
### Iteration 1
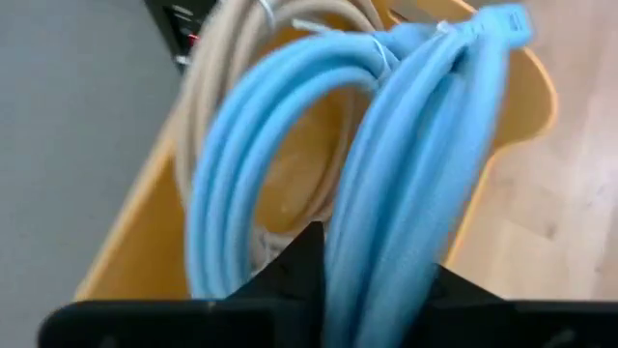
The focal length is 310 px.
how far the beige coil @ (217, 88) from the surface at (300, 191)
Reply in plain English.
Best guess: 7.5 centimeters.


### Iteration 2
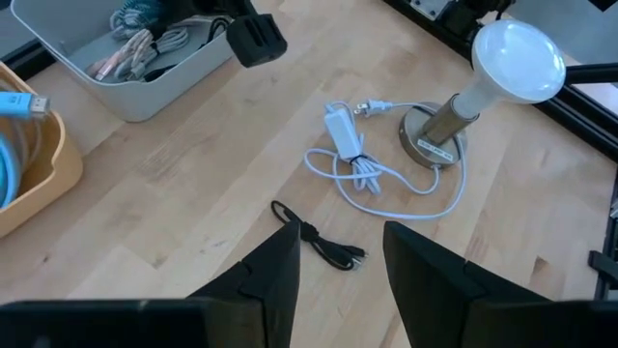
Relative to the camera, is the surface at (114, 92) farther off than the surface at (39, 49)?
no

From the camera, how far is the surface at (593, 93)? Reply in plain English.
Looks like 57.0 centimeters.


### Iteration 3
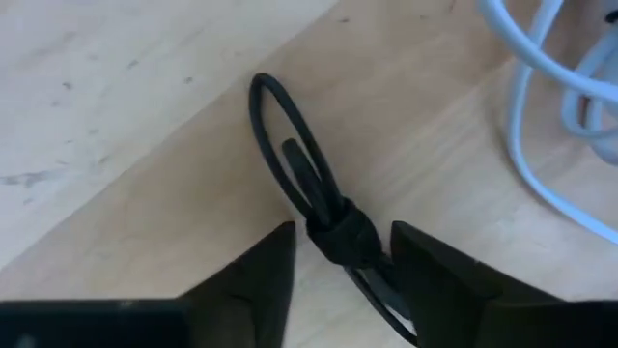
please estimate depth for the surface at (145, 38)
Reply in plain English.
8.0 centimeters.

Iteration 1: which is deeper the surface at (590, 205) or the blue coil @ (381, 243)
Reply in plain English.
The surface at (590, 205) is deeper.

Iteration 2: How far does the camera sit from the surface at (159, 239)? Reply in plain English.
32.0 centimeters from the camera.

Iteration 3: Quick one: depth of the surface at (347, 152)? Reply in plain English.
Roughly 10.0 centimeters.

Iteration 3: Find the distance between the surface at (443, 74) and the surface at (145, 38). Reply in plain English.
It's about 8.6 centimeters.

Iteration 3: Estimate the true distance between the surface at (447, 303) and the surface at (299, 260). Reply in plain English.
Close to 5.4 centimeters.

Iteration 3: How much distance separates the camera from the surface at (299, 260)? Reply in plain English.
Looks like 11.0 centimeters.

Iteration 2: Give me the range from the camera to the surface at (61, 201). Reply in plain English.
31.1 centimeters or so.

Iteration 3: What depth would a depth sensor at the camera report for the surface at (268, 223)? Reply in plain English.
Around 10.3 centimeters.

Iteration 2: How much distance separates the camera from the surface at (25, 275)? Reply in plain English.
Close to 28.4 centimeters.

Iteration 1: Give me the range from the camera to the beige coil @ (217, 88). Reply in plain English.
Maybe 10.1 centimeters.

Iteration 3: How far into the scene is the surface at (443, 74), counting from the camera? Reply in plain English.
Its depth is about 9.7 centimeters.

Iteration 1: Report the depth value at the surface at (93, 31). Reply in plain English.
Roughly 89.8 centimeters from the viewpoint.

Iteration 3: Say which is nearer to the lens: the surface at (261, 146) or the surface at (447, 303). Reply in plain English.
The surface at (447, 303) is in front.

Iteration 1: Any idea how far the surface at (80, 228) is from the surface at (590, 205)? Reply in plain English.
Roughly 105.9 centimeters in a straight line.

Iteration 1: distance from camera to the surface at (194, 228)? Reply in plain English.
Looks like 9.3 centimeters.

